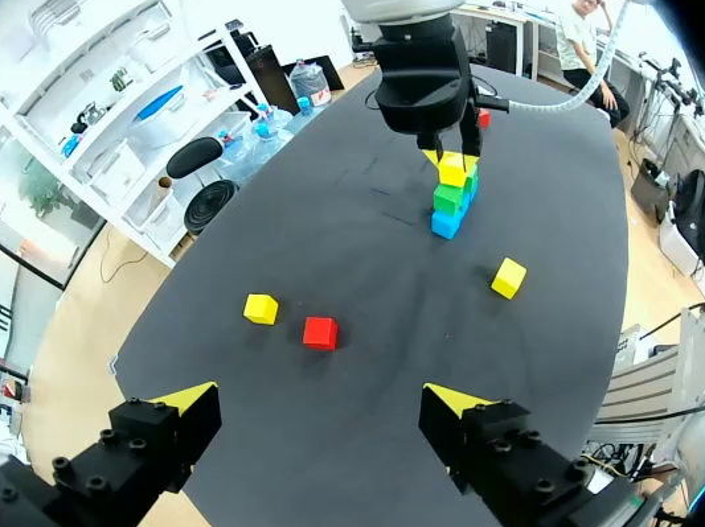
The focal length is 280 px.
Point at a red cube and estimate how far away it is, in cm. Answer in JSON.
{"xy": [322, 329], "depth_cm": 30.5}
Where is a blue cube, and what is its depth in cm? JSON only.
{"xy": [445, 226], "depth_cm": 32.1}
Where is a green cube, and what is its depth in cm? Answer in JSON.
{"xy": [447, 197], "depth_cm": 29.4}
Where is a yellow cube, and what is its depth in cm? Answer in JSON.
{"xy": [509, 276], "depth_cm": 25.9}
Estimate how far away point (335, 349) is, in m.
0.321
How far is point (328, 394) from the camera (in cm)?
29.9
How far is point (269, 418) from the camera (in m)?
0.306
